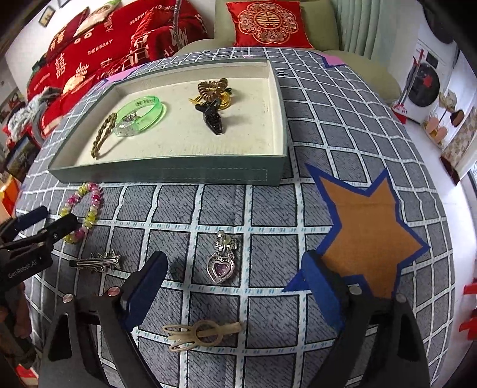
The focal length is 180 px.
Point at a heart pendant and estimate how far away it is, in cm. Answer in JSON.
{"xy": [221, 267], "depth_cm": 11.7}
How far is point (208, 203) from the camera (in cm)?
14.1
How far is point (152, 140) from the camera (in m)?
0.181
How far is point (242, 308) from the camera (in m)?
0.105
